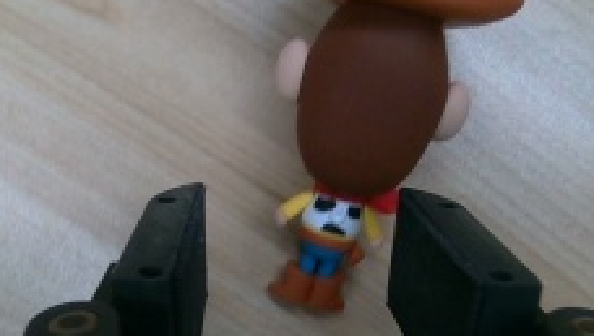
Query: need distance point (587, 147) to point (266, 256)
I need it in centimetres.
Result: 7.4 centimetres
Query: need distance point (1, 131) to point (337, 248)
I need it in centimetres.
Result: 7.6 centimetres
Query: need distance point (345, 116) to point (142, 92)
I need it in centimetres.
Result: 5.1 centimetres
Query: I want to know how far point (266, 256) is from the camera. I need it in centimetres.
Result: 12.1 centimetres
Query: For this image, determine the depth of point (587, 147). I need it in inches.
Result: 5.1 inches
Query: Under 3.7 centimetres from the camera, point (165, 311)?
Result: no
